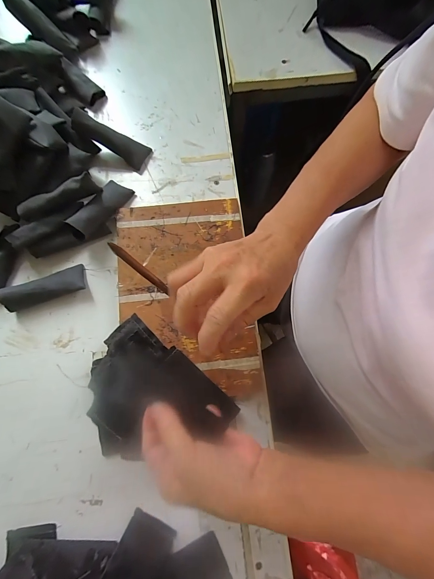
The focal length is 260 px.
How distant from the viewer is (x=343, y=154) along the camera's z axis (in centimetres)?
26.5

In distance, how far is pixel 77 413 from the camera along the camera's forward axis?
339 millimetres

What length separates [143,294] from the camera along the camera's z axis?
14.11 inches

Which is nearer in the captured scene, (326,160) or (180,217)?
(326,160)

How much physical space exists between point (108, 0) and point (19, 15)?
0.14m

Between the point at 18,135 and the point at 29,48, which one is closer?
the point at 18,135

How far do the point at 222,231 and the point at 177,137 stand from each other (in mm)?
180

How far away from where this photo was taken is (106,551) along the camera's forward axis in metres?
0.30

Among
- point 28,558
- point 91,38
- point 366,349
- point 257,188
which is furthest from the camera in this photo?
point 257,188

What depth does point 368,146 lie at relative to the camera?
0.870ft

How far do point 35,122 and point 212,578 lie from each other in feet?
1.95

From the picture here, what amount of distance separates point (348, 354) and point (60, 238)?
39.8 centimetres

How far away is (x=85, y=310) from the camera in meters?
0.37

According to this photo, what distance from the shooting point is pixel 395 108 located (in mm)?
236

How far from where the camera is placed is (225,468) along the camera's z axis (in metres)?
0.19

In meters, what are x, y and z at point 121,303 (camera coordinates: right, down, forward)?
(-0.128, 0.019, 0.357)

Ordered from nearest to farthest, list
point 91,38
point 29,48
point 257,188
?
point 29,48 → point 91,38 → point 257,188

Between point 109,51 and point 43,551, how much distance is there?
2.363 ft

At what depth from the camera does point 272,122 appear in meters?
0.68

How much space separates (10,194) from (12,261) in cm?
8.6

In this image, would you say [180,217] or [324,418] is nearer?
[180,217]

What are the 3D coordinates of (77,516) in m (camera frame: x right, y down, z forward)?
(-0.165, 0.269, 0.313)

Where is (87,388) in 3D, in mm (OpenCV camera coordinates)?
(-166, 127, 339)
